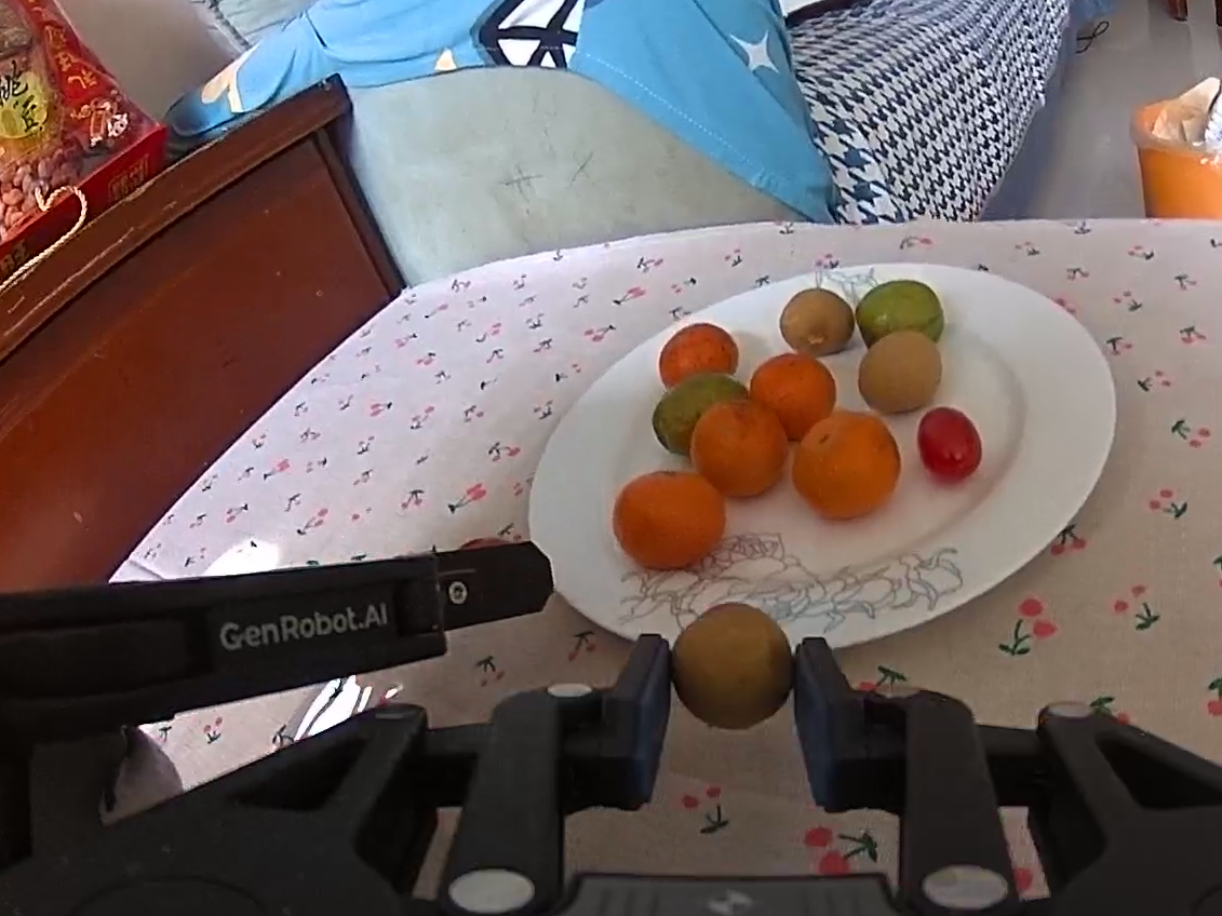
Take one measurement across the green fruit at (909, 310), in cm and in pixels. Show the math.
Physical span ≈ 3.2 cm
Edge pixels: (856, 314), (941, 308)
Apparent span = √((941 − 856)² + (314 − 308)²) = 85 px
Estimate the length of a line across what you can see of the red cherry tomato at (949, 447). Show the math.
Physical span ≈ 2.3 cm
Edge pixels: (940, 407), (958, 480)
Apparent span = √((958 − 940)² + (480 − 407)²) = 75 px
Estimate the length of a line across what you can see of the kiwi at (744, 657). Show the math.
Physical span ≈ 2.0 cm
Edge pixels: (684, 703), (782, 630)
Apparent span = √((782 − 684)² + (703 − 630)²) = 122 px
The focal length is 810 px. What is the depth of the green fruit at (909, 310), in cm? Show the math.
Depth = focal length × physical span / apparent span = 810 × 3.2 / 85 = 30.5 cm
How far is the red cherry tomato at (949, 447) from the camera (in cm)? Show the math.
Depth = focal length × physical span / apparent span = 810 × 2.3 / 75 = 24.8 cm
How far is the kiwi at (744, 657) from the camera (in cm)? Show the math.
Depth = focal length × physical span / apparent span = 810 × 2.0 / 122 = 13.3 cm
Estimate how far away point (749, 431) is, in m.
0.255
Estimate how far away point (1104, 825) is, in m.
0.061
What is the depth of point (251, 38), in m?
0.597
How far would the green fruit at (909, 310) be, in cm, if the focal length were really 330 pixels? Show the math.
Depth = focal length × physical span / apparent span = 330 × 3.2 / 85 = 12.4 cm
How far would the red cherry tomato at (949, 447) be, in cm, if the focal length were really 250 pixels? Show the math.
Depth = focal length × physical span / apparent span = 250 × 2.3 / 75 = 7.7 cm
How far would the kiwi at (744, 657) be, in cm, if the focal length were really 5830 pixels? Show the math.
Depth = focal length × physical span / apparent span = 5830 × 2.0 / 122 = 95.6 cm
